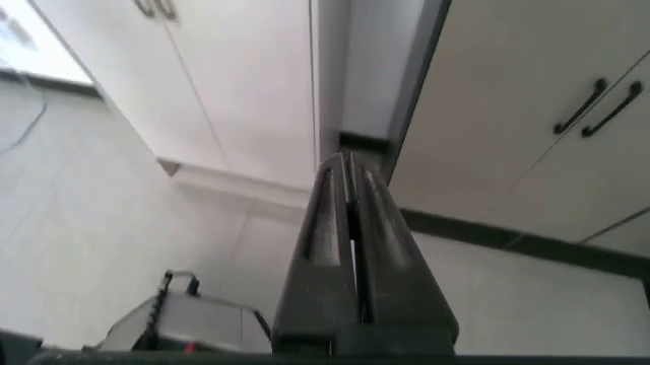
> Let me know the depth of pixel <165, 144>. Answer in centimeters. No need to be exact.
Pixel <165, 144> sits about 122 centimeters away.
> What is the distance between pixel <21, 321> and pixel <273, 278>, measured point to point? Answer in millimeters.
Estimated: 728 millimeters.
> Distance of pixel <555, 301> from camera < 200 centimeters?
Yes
